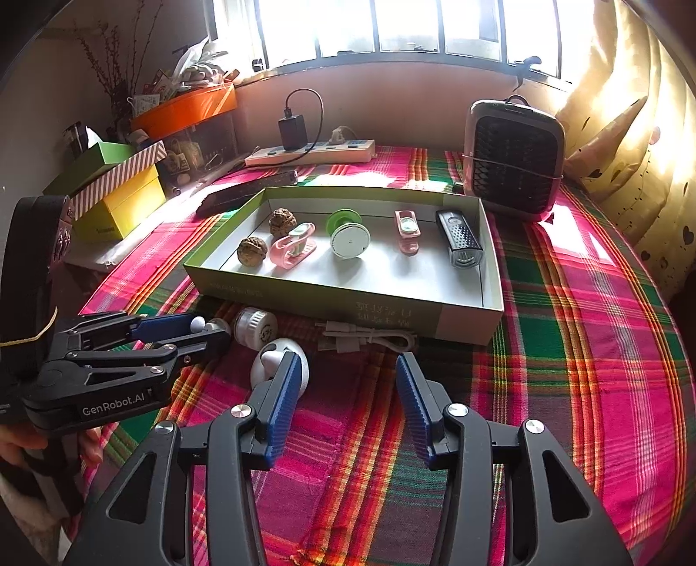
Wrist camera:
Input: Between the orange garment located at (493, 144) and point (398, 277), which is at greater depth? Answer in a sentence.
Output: I'd need a view that shows the orange garment, and this one doesn't.
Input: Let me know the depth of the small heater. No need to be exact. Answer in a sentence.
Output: The image puts the small heater at a depth of 8 in.
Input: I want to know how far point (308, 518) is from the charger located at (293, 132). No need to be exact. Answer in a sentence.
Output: The distance separating point (308, 518) and the charger located at (293, 132) is roughly 21 in.
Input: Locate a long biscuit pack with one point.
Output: I don't see the long biscuit pack anywhere in the frame.
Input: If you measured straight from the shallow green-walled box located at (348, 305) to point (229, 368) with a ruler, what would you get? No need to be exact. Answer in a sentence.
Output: The distance separating the shallow green-walled box located at (348, 305) and point (229, 368) is roughly 4 in.
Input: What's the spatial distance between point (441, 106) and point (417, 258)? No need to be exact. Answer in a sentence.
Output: Between point (441, 106) and point (417, 258), the distance is 18 in.
